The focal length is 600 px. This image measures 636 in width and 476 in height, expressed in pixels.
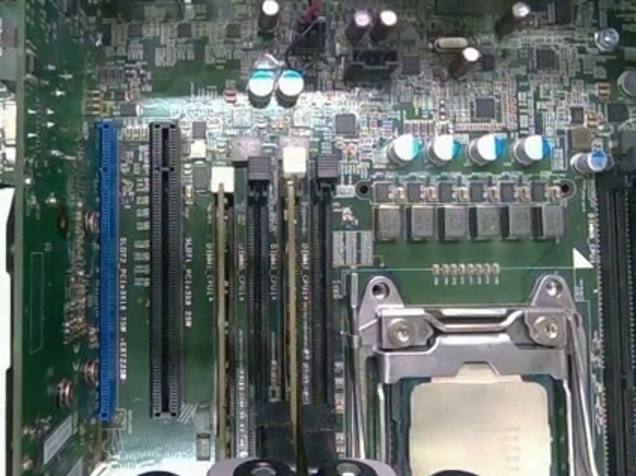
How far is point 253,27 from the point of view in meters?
0.190

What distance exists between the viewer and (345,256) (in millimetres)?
193

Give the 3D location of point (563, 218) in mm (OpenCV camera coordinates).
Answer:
(79, -7, 201)

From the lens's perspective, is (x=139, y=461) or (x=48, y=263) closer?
(x=48, y=263)

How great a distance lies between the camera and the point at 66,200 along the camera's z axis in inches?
5.54

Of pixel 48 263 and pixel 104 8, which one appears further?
pixel 104 8

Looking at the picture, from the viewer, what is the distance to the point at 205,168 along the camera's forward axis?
18.7cm

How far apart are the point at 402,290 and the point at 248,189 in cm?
5.9

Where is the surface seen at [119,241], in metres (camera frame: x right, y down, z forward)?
(-0.063, 0.001, 0.184)

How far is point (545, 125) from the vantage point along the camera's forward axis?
201 mm

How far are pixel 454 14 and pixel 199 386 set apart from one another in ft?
0.481

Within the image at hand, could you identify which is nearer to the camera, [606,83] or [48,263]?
[48,263]

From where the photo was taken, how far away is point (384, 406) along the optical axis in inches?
7.50

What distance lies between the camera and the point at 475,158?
195 millimetres

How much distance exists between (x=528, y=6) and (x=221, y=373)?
149mm

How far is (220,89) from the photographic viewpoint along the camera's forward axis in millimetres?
188

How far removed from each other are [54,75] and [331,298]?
0.344ft
